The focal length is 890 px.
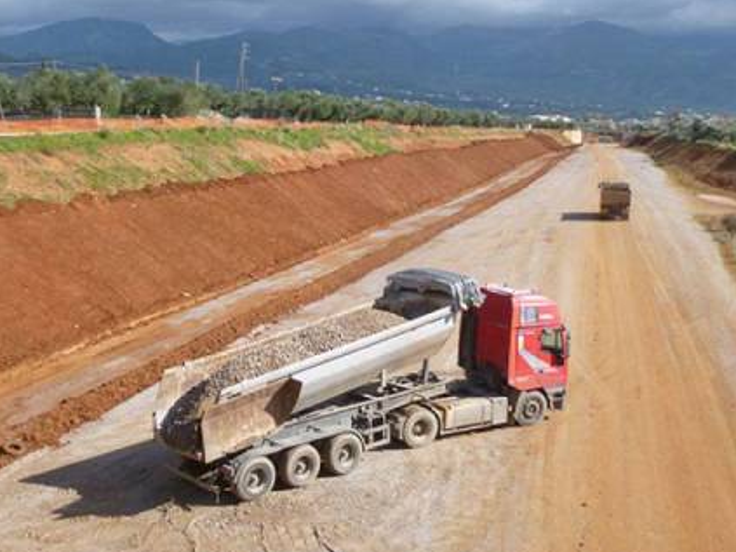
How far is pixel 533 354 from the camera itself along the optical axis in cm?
1606

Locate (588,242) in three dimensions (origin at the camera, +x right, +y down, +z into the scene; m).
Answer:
(9.82, -1.46, 39.08)

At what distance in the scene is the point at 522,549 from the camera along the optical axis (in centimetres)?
1177

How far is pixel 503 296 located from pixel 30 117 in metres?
55.1

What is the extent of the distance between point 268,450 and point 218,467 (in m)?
0.74

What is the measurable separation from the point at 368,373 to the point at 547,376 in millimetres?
3928

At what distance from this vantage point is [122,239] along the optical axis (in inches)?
1138

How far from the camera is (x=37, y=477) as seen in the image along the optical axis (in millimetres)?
14370

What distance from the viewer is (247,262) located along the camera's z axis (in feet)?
108

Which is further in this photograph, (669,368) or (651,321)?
(651,321)

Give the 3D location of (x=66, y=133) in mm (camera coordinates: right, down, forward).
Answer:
(-12302, -5863, 37242)

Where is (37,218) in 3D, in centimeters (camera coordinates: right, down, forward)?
(-980, -172, 2717)

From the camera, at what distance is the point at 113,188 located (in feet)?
106

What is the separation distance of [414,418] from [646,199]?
49.2m

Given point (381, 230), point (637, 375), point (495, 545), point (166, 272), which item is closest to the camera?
point (495, 545)

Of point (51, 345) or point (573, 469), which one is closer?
point (573, 469)

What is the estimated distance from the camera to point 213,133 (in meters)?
45.2

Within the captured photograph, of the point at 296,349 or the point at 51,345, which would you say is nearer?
the point at 296,349

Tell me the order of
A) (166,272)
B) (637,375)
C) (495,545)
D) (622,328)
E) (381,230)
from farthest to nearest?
(381,230)
(166,272)
(622,328)
(637,375)
(495,545)

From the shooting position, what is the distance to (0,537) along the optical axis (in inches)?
486

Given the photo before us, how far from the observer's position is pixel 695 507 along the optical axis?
13.1 m

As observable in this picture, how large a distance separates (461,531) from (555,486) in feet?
7.35

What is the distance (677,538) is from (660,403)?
19.8 feet
